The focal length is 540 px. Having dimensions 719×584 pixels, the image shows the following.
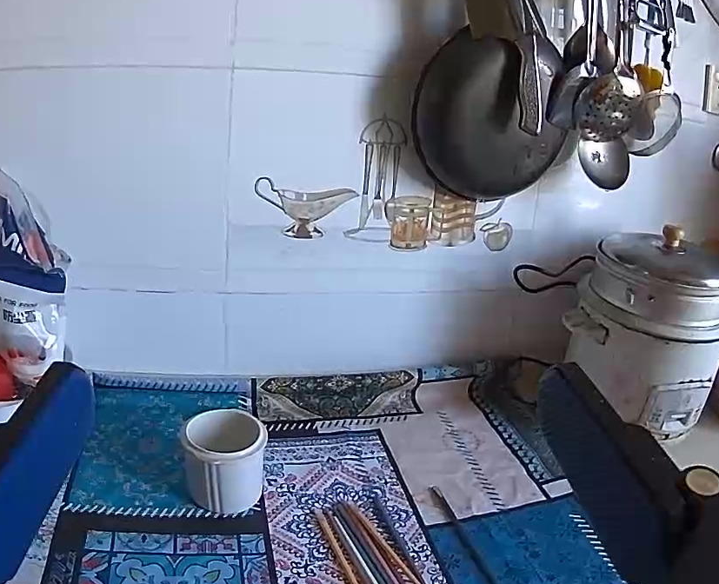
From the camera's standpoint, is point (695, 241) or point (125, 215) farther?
point (695, 241)

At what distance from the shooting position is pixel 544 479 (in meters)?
0.658

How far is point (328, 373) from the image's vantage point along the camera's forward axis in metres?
0.797

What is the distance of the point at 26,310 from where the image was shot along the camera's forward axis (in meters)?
0.532

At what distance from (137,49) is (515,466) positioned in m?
0.730

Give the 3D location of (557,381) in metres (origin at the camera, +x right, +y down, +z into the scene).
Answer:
(0.044, 0.021, 0.112)

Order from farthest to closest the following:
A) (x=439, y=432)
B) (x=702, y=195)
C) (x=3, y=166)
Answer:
1. (x=702, y=195)
2. (x=439, y=432)
3. (x=3, y=166)

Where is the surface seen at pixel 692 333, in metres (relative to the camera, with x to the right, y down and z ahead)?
(0.438, 0.069, 0.606)

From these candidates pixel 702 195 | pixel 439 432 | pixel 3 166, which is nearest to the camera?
pixel 3 166

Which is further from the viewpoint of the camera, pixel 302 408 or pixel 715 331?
pixel 302 408

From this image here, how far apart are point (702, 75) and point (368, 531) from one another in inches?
35.72

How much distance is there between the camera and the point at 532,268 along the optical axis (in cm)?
81.3

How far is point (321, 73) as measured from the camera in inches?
24.82

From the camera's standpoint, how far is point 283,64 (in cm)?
61.6

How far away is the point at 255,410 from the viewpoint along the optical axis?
2.491 ft

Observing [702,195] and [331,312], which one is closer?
[331,312]

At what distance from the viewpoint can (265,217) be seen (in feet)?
2.254

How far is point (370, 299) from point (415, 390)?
0.176m

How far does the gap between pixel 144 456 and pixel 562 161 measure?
2.370 feet

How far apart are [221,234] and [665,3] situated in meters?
0.716

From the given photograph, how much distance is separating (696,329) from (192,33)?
0.752 m

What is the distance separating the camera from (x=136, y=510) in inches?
21.16

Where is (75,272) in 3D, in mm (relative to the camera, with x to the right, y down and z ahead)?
(-384, -17, 654)
